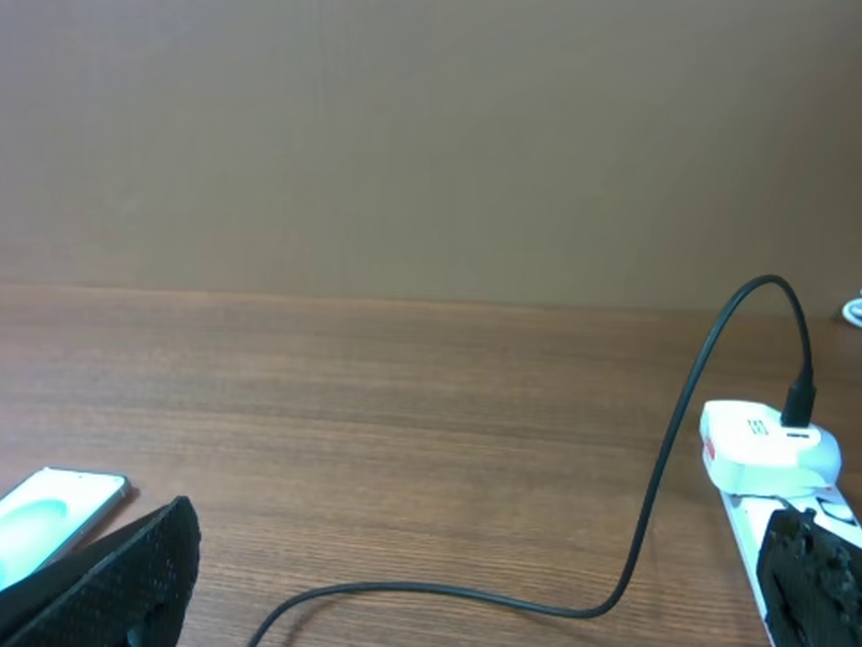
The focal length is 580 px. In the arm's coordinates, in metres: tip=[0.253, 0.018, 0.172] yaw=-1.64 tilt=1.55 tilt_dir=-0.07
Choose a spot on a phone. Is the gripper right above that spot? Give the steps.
Phone: pixel (29, 529)
Going straight down, the gripper lands: below the picture
Error right in the picture ~ -0.260 m
Error up in the picture ~ 0.176 m
Picture right, in the arm's axes = (cos(yaw), sin(yaw)) = (cos(-1.64), sin(-1.64)) = (-0.069, -0.998)
Picture up, in the arm's axes = (-sin(yaw), cos(yaw)) = (0.998, -0.069)
Move = error right * picture right + error up * picture up = -0.260 * (-0.069, -0.998) + 0.176 * (0.998, -0.069) = (0.194, 0.247) m
Goal = tip + move = (0.253, 0.018) + (0.194, 0.247) = (0.447, 0.265) m
Length of the move = sqrt(0.194**2 + 0.247**2) = 0.314 m
Lined up (within 0.02 m)? 0.314 >= 0.02, so no
